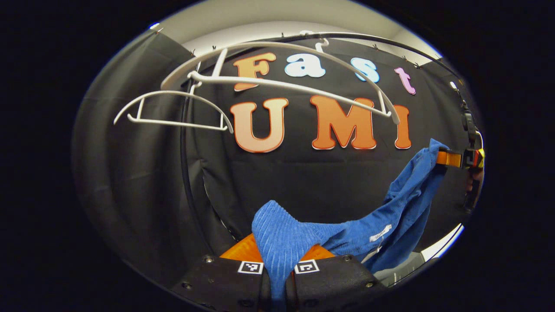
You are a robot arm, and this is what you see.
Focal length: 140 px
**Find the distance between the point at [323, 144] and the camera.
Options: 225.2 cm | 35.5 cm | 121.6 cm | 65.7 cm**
65.7 cm

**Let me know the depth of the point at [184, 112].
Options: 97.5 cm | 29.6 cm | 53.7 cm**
29.6 cm

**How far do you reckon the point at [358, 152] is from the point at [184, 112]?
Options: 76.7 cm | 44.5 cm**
76.7 cm

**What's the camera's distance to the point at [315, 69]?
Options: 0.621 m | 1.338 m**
0.621 m

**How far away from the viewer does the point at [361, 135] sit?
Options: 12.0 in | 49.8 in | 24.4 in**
24.4 in

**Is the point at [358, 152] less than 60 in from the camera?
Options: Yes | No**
Yes

